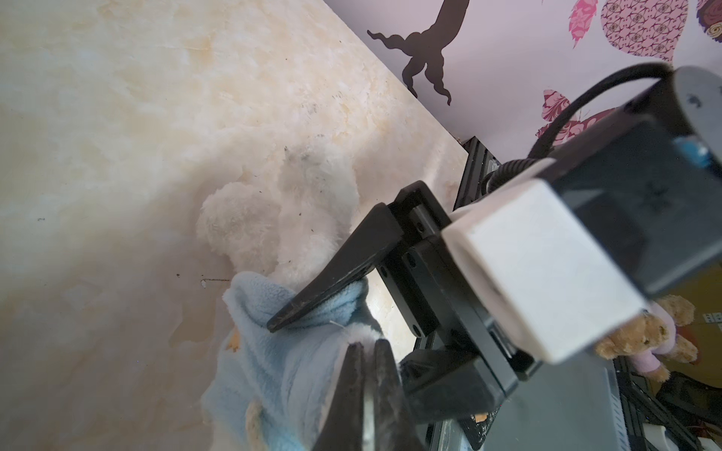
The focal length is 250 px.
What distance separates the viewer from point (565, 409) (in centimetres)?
41.2

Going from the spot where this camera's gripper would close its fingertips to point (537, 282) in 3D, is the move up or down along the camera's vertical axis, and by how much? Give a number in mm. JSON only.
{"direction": "up", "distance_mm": 38}

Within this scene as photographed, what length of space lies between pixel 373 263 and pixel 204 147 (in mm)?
250

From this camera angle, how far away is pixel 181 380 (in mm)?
198

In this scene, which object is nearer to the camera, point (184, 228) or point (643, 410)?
point (184, 228)

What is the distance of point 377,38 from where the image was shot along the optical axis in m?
0.602

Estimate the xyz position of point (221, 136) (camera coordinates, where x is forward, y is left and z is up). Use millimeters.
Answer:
(294, 167, 84)

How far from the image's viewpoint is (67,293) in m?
0.185

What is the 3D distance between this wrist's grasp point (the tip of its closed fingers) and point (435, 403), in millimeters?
41

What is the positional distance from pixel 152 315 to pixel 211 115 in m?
0.208

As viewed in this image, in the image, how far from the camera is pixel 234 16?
0.380 m

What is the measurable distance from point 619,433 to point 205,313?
70.9 centimetres

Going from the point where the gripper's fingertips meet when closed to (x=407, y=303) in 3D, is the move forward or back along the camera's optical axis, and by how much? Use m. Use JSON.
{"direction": "forward", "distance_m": 0.065}

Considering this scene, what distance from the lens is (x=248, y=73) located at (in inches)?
13.85

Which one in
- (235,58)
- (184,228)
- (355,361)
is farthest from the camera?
(235,58)

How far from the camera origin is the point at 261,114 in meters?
0.336

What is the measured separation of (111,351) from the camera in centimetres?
18.5

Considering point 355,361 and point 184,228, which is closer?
point 355,361

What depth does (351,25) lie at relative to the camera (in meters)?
0.607

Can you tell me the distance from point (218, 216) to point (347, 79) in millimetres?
351

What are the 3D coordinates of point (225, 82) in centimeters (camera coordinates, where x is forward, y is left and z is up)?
(32.6, 18.1, 15.9)

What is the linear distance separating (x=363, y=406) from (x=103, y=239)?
25.8 centimetres

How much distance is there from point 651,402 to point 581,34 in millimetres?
691

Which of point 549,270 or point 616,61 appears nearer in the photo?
point 549,270

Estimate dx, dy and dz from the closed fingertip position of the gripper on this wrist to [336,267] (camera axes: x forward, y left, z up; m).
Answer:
(0.027, 0.013, 0.027)

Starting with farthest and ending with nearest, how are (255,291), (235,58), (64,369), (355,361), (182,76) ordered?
(235,58) → (182,76) → (64,369) → (255,291) → (355,361)

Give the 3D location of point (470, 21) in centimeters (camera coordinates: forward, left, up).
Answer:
(51.0, -21.4, 36.5)
